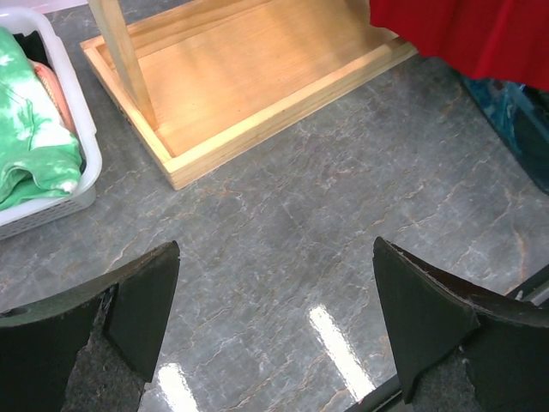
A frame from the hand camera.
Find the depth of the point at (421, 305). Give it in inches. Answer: approx. 3.9 inches
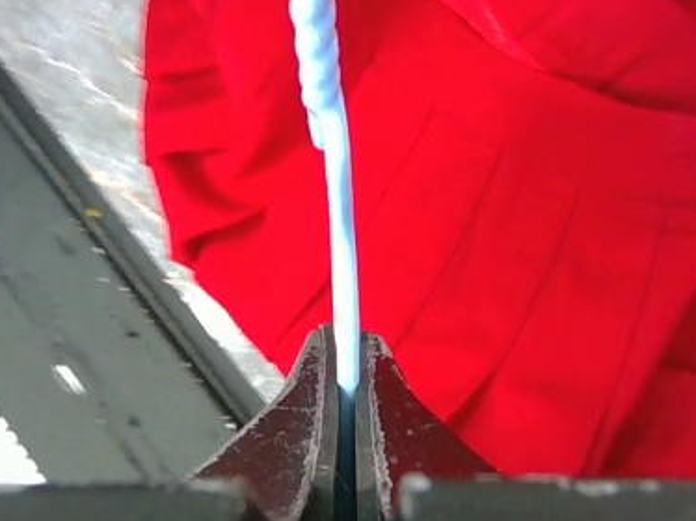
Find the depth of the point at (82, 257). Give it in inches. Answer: approx. 17.7 inches
